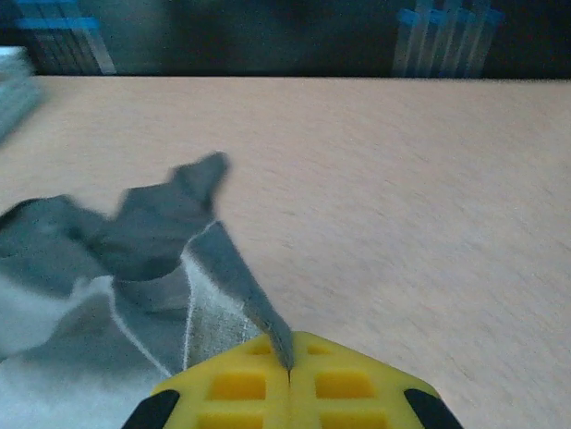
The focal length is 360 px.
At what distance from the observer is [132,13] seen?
21.96 inches

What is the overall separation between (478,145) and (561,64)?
0.715 feet

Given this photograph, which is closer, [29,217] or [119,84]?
[29,217]

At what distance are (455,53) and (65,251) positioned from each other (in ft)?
1.867

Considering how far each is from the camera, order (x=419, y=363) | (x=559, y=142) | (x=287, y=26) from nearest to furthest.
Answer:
(x=419, y=363) → (x=559, y=142) → (x=287, y=26)

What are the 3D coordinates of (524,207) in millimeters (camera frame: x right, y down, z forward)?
(258, -7, 387)

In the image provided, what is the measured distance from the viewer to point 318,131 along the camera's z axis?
493 millimetres

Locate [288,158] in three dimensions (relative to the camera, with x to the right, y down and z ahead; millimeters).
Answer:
(4, -71, 463)

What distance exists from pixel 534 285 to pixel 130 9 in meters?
0.645

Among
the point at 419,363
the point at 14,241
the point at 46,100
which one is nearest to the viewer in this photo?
the point at 419,363

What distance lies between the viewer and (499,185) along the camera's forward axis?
1.346ft

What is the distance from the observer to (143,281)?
13.06 inches

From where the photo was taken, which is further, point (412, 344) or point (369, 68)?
point (369, 68)

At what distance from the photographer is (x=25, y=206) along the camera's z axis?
0.416 metres

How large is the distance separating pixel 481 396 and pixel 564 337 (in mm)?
94

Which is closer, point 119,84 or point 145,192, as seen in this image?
point 145,192

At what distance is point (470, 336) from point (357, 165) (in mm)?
227

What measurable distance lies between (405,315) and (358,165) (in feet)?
0.644

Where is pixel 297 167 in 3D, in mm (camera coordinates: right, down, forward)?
(15, -58, 452)

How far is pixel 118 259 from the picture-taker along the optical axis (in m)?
0.349

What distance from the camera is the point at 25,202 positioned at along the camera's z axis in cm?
41.9

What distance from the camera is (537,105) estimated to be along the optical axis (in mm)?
498

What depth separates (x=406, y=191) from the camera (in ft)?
1.355
